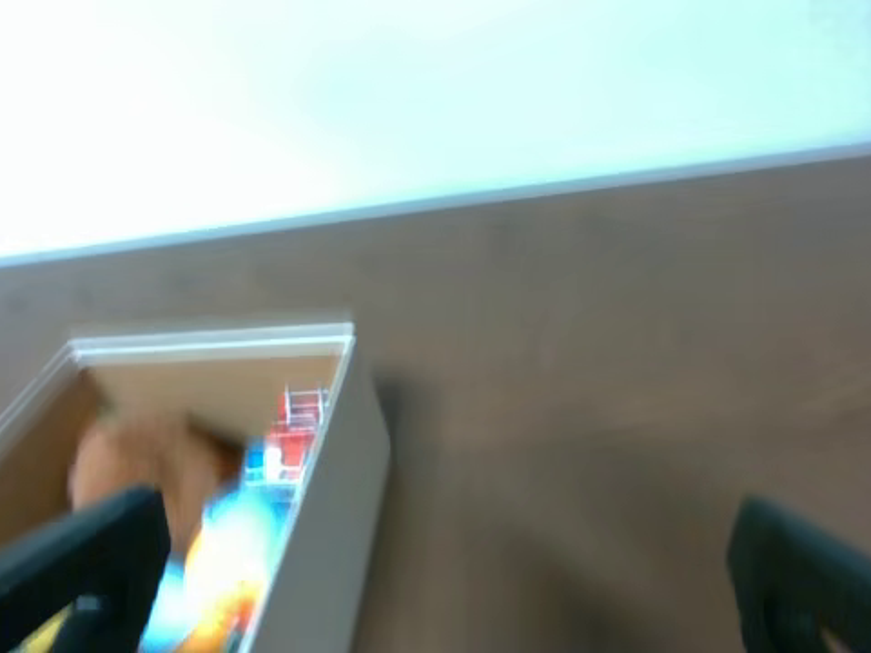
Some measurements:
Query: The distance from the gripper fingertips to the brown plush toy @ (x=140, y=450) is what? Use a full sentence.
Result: Measured from the fingertips, the brown plush toy @ (x=140, y=450) is 25.6 cm away.
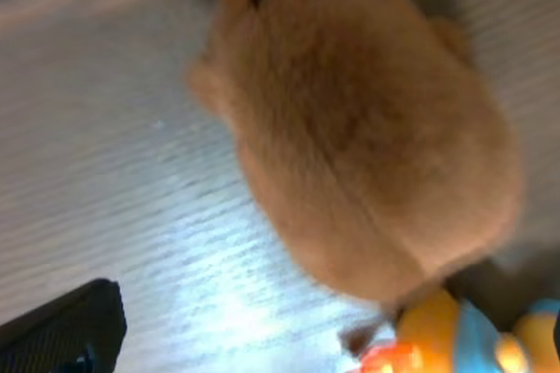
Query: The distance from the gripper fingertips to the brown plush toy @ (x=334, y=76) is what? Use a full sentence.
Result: Measured from the fingertips, the brown plush toy @ (x=334, y=76) is 5.6 cm away.
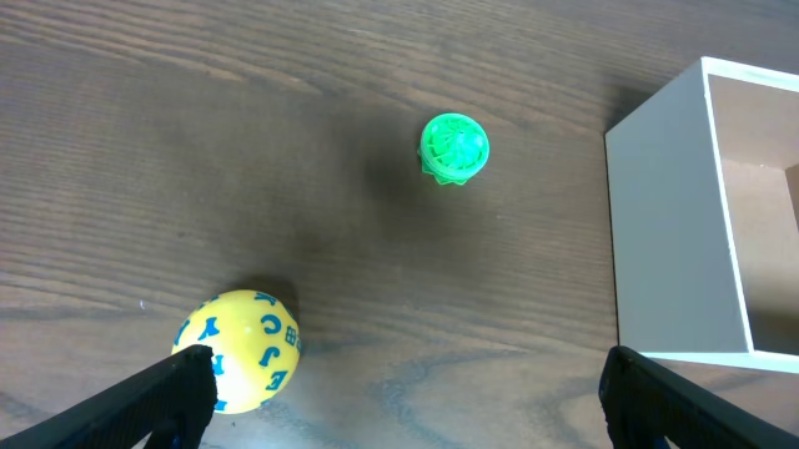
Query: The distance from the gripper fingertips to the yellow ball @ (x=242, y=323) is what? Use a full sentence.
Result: Measured from the fingertips, the yellow ball @ (x=242, y=323) is 13.7 cm away.
